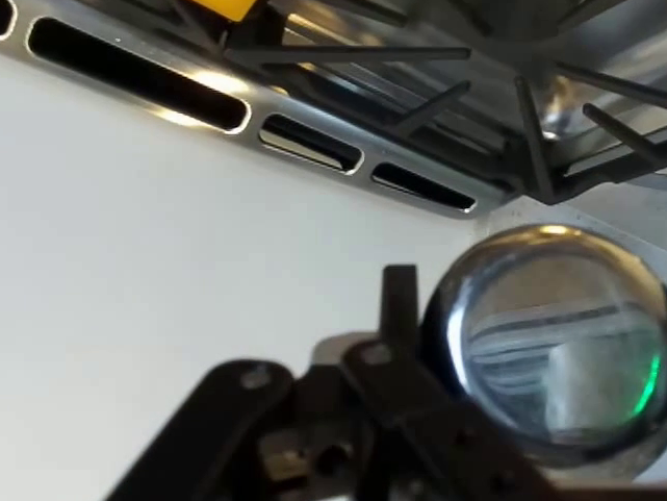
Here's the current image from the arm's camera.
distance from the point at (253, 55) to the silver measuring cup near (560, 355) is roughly 367 mm
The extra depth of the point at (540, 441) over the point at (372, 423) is 34 mm.
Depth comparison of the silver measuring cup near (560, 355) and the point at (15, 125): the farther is the point at (15, 125).
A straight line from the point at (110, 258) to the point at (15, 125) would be 112 mm long.
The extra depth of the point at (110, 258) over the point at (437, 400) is 457 mm.
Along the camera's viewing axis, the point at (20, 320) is 541 mm out.
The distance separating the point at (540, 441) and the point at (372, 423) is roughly 50 mm.
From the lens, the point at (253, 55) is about 475 mm away.
